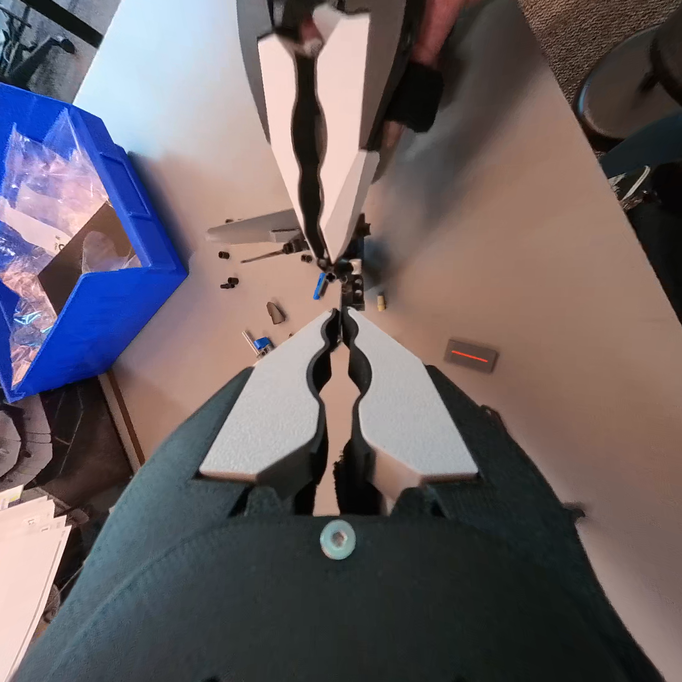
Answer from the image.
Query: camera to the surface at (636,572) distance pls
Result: Somewhere near 17.8 cm.
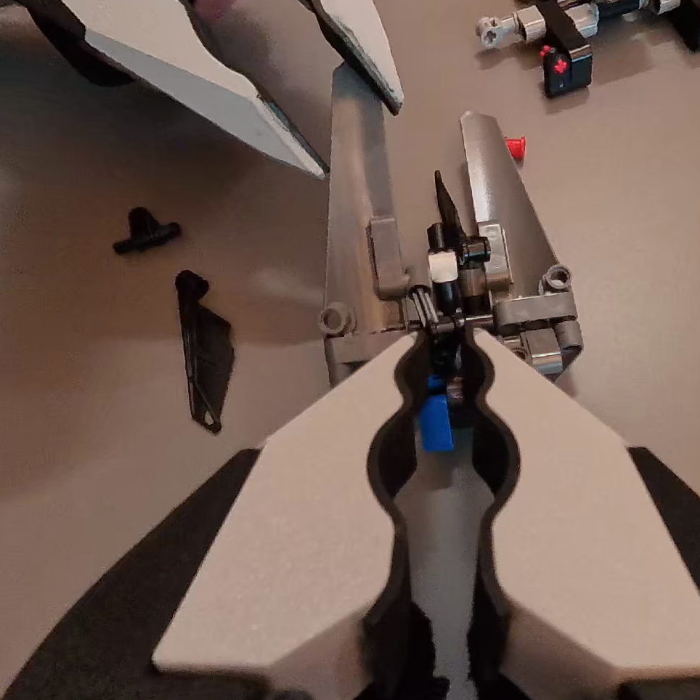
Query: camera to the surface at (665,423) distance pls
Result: Somewhere near 15.4 cm.
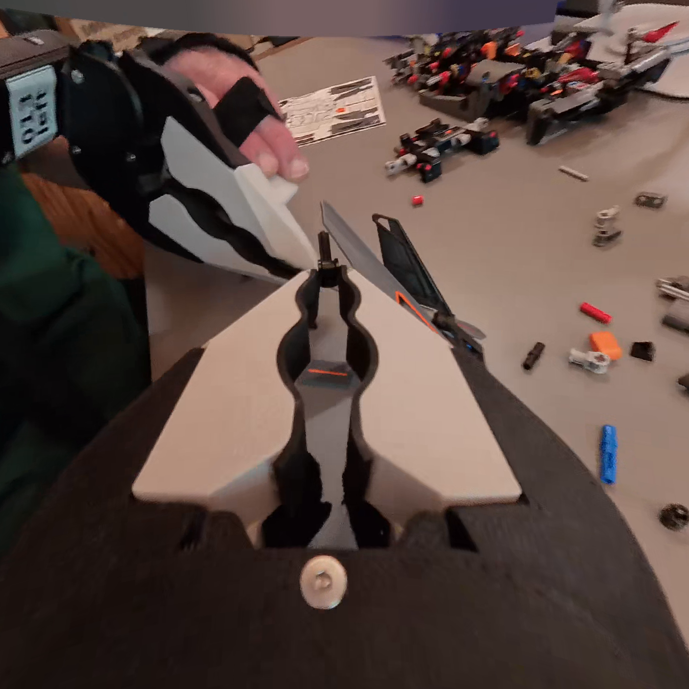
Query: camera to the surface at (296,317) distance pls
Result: Somewhere near 10.4 cm.
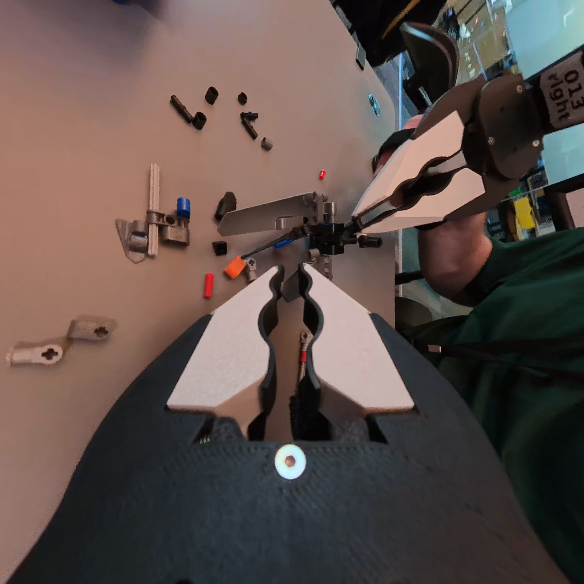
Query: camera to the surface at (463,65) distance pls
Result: Somewhere near 347.3 cm.
